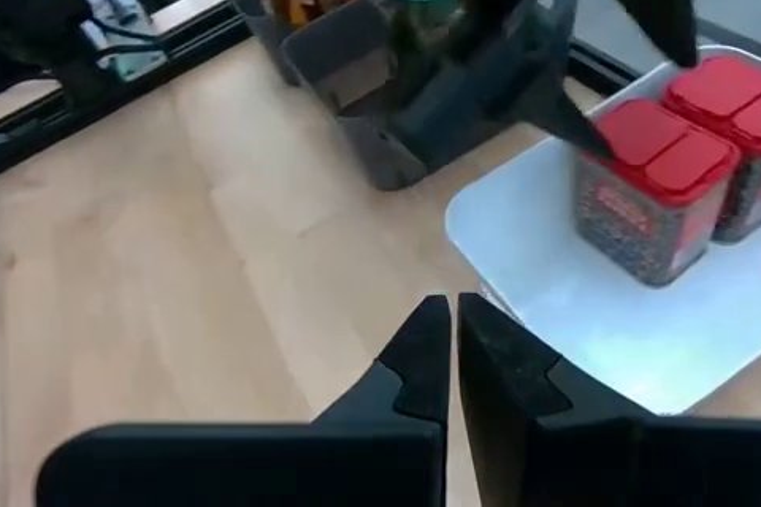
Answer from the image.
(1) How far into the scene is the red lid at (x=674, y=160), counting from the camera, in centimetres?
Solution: Approximately 24.4 centimeters.
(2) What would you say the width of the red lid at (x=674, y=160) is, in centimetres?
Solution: Somewhere near 6.3 centimeters.
